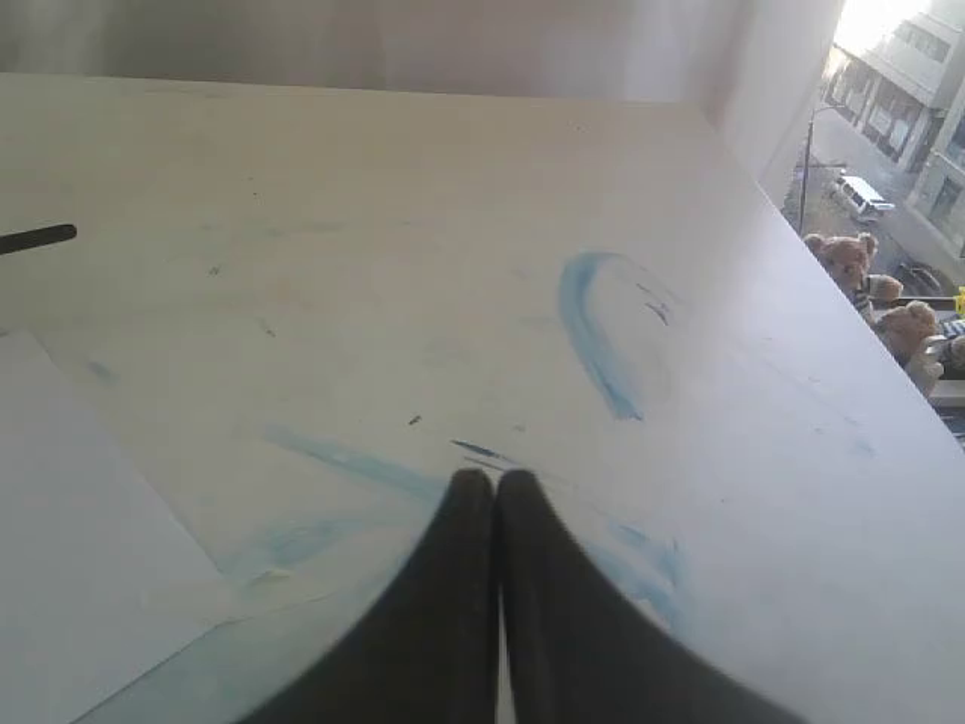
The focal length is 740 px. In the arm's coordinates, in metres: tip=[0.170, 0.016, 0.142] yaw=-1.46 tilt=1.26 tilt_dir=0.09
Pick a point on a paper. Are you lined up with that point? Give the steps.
Paper: pixel (76, 558)
Going straight down, the gripper lands: below the image
Gap right in the image ≈ -0.135 m
Gap up in the image ≈ 0.090 m
Image right, in the arm's axes = (cos(yaw), sin(yaw)) = (cos(-1.46), sin(-1.46)) = (0.111, -0.994)
Image up, in the arm's axes = (-sin(yaw), cos(yaw)) = (0.994, 0.111)
Move = gap right * image right + gap up * image up = -0.135 * (0.111, -0.994) + 0.090 * (0.994, 0.111) = (0.074, 0.144) m
New position = tip + move = (0.170, 0.016) + (0.074, 0.144) = (0.244, 0.160) m
Length of the move = sqrt(0.074^2 + 0.144^2) = 0.162 m
Lined up (within 0.02 m)? 0.162 >= 0.02, so no
